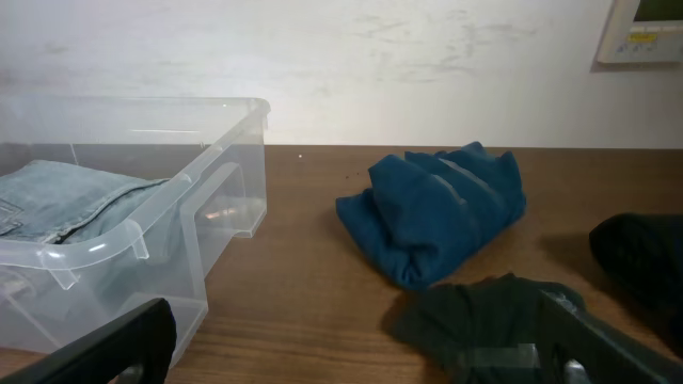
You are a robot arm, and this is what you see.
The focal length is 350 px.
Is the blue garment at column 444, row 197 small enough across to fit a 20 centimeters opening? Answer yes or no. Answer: Yes
